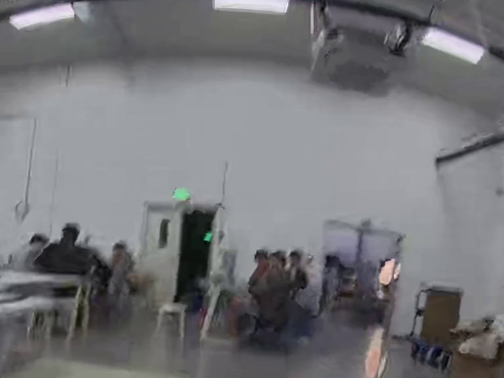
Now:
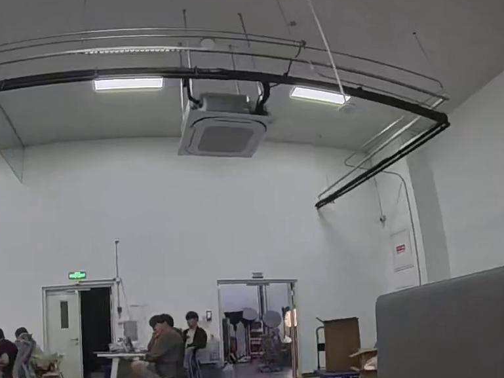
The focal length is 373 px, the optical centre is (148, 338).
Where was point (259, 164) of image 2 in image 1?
[385, 105]
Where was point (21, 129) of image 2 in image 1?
[133, 38]
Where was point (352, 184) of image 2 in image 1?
[475, 148]
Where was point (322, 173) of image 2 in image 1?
[447, 128]
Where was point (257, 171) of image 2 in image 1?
[379, 113]
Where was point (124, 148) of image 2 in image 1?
[241, 69]
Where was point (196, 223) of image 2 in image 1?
[311, 158]
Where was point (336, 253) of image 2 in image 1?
[449, 216]
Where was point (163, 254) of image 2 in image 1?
[273, 184]
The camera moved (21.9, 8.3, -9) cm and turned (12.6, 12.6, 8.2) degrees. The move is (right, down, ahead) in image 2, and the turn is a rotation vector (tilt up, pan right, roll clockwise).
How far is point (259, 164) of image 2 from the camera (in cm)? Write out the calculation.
In image 1: (385, 105)
Lens distortion: too large to triangulate
Depth by eye ≈ 735.2 cm
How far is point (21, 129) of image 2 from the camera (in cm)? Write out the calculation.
In image 1: (133, 38)
Lens distortion: too large to triangulate
Depth by eye ≈ 656.6 cm
